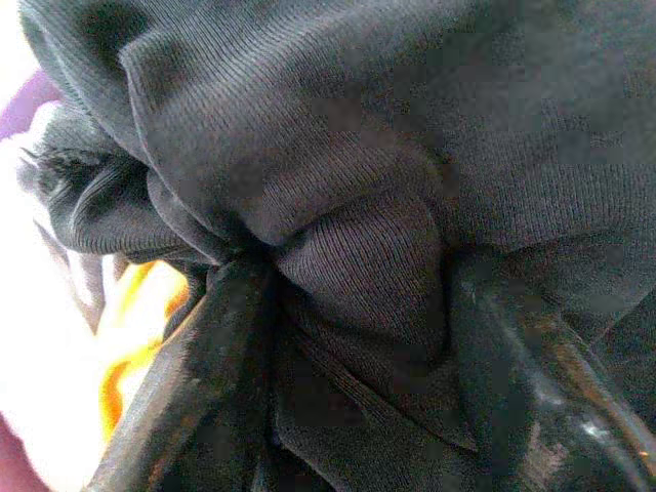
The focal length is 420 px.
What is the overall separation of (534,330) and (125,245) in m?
0.077

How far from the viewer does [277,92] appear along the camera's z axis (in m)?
0.063

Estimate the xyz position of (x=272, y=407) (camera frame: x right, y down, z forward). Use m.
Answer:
(-0.011, 0.033, 0.081)

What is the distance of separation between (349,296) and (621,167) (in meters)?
0.054

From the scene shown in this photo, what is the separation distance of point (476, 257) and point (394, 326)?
21 mm

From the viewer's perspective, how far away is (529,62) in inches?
2.76

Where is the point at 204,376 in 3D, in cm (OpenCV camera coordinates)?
(-1.7, 1.9, 5.7)

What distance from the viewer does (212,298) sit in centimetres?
7.0

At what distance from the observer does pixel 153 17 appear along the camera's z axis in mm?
67

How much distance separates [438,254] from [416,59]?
36 mm

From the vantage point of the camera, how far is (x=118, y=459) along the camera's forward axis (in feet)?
0.167

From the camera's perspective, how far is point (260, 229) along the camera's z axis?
0.075m

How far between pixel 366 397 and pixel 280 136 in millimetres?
54

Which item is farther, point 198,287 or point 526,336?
point 198,287

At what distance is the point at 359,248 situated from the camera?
0.238ft

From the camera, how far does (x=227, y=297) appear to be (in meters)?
0.070

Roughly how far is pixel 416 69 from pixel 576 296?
0.188 feet

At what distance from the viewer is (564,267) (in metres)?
0.084

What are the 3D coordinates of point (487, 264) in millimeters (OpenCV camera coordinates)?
(31, 5, 80)
